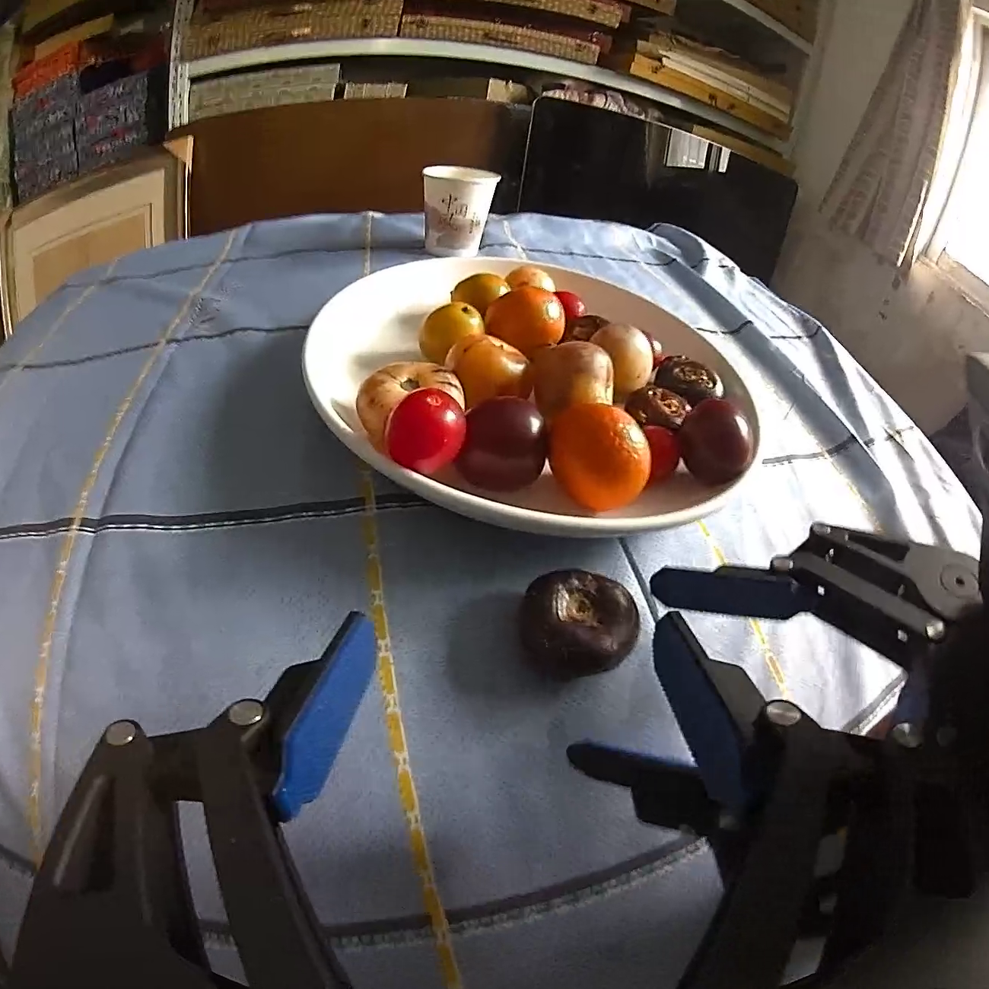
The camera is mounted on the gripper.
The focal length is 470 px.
breadth of the dark fruit near <577, 616> (cm): 4.1
lens-to-paper cup near <459, 194> distance (cm): 34.5
the white plate near <366, 328> depth value (cm): 25.0
direct distance the white plate near <366, 328>–the dark fruit near <577, 616> (cm): 20.1
